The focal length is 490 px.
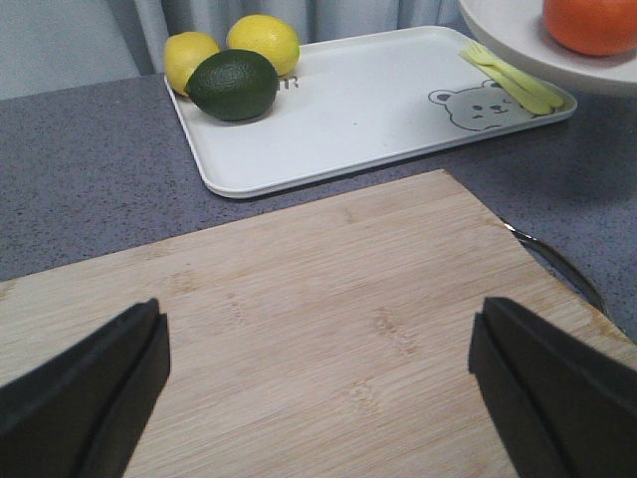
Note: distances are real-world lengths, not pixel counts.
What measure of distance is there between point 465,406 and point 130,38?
0.499 meters

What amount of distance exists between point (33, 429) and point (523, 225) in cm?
35.3

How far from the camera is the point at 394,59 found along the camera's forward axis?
0.584 meters

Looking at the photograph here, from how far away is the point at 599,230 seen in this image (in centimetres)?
36.1

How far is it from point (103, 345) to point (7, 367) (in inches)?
8.52

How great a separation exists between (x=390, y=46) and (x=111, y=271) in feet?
1.474

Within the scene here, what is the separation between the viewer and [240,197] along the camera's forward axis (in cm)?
37.9

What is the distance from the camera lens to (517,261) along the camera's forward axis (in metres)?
0.316

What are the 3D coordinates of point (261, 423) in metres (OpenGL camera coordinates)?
(-0.027, -0.097, -0.233)

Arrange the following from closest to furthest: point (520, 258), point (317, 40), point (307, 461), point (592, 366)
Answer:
point (592, 366) → point (307, 461) → point (520, 258) → point (317, 40)

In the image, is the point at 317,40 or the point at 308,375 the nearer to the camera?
the point at 308,375

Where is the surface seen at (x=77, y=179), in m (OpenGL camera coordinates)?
(-0.198, 0.032, -0.405)

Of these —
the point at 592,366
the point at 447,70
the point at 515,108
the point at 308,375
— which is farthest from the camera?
the point at 447,70

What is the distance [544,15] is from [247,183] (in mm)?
242

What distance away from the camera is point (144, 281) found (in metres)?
0.300

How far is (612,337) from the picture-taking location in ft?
0.893

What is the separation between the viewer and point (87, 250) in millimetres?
343

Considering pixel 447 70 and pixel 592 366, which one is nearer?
pixel 592 366

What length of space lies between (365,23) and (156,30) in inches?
10.00

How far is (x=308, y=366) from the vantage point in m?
0.256

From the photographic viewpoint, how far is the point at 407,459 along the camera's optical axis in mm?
221

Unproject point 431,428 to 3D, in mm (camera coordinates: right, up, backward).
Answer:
(53, -98, -232)
